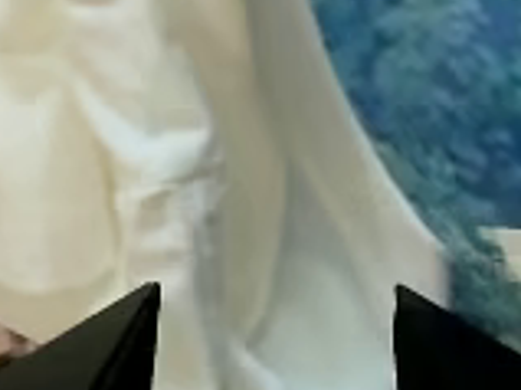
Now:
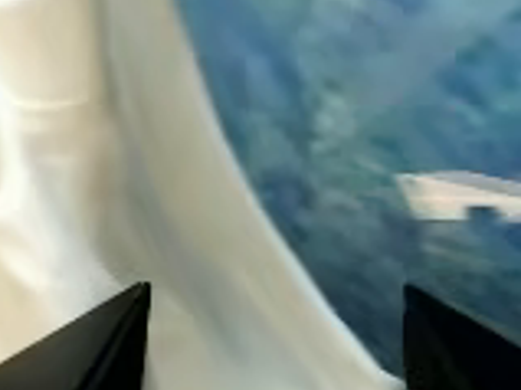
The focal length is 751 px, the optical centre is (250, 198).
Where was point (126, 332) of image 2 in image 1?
on the gripper
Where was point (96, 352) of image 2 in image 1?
on the gripper
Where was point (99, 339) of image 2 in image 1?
on the gripper
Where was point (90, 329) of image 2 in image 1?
on the gripper
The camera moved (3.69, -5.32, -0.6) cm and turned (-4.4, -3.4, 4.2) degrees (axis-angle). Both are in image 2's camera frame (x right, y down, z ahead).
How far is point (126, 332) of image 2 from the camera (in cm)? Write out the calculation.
In image 1: it moves with the camera, so can't triangulate
Depth ≈ 13.1 cm
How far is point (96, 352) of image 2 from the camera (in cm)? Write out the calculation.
In image 1: it moves with the camera, so can't triangulate
Depth ≈ 12.0 cm
